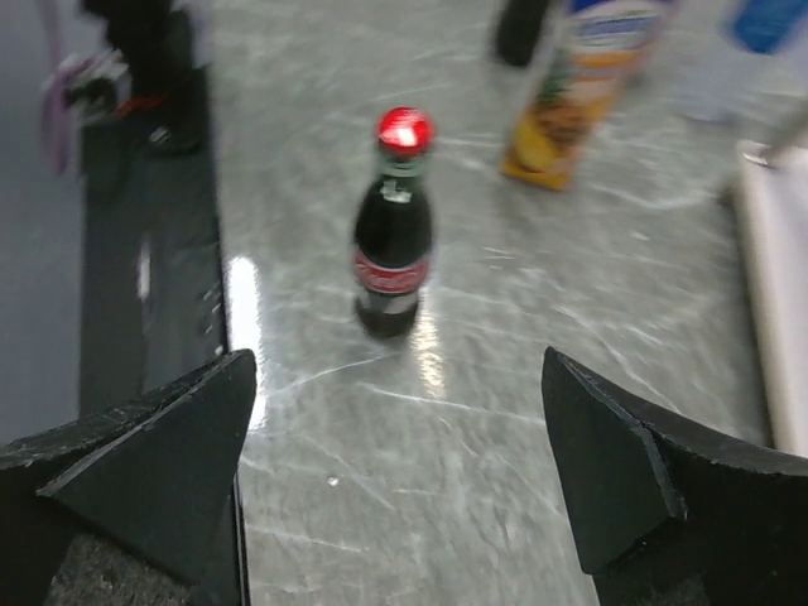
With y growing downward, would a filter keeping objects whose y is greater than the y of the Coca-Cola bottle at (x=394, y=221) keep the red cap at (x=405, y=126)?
no

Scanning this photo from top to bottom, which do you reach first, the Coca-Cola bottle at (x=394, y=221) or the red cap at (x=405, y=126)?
the red cap

